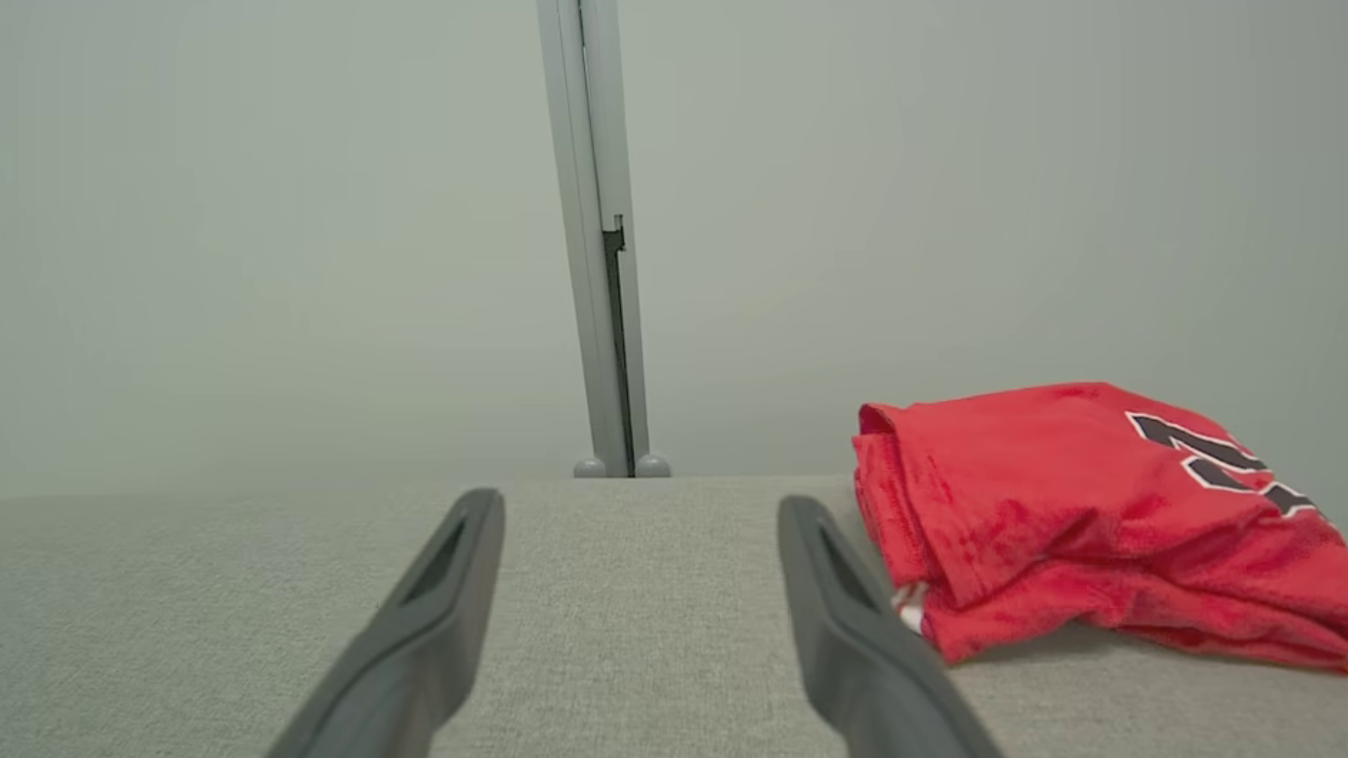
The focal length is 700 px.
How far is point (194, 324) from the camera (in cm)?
79.3
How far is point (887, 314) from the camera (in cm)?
69.8
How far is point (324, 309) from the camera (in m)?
0.765
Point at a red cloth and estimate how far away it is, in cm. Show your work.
Pixel: (1068, 501)
Endpoints: (865, 519), (1337, 531)
Size in the image = √((1337 − 865)² + (531 − 519)²) = 472 px
Physical size ≈ 20.4 cm
Depth = focal length × physical size / size in the image = 700 × 20.4 / 472 = 30.3 cm
